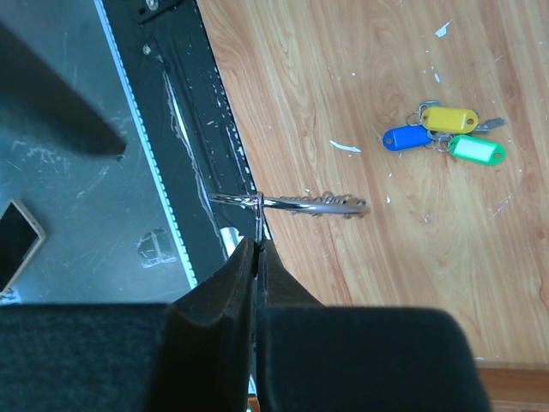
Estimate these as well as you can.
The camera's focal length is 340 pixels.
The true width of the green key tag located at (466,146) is 0.021 m.
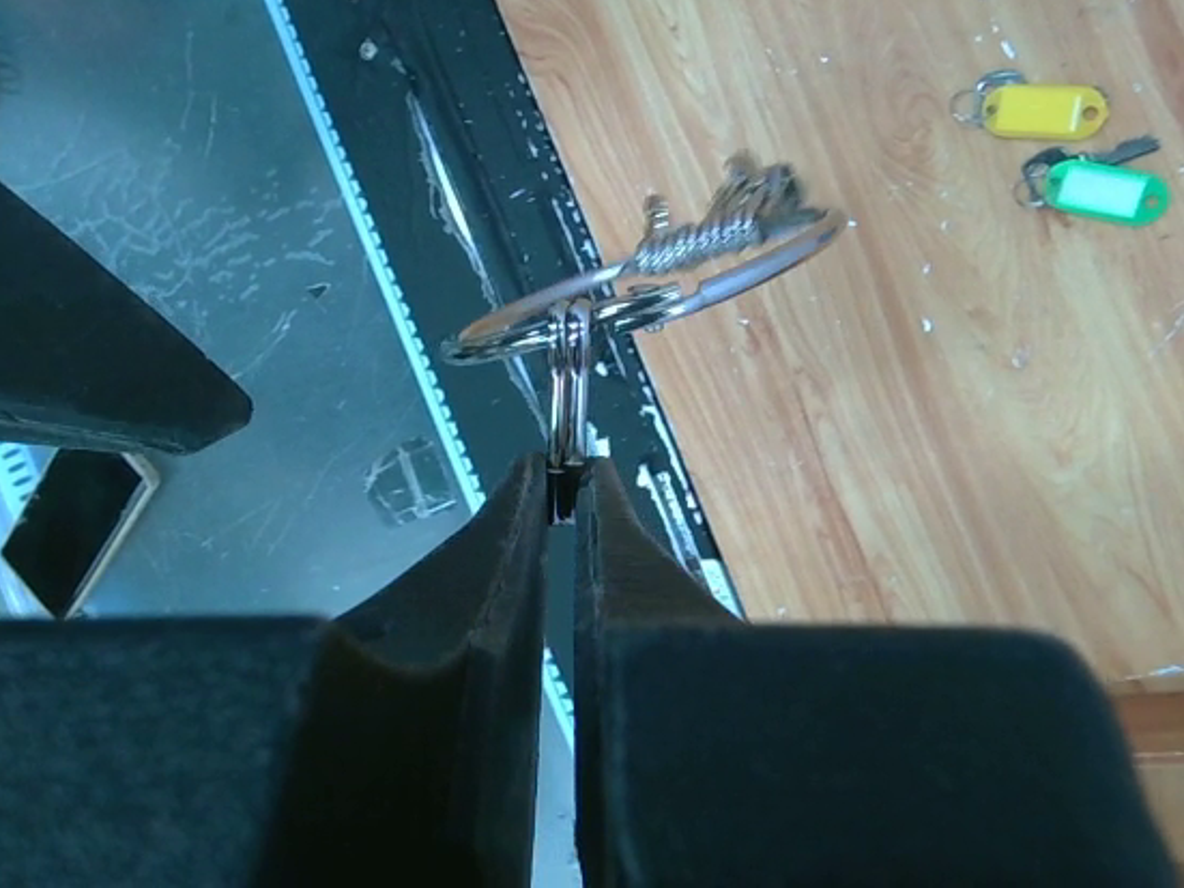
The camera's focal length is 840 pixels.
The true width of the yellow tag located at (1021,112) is 0.023 m.
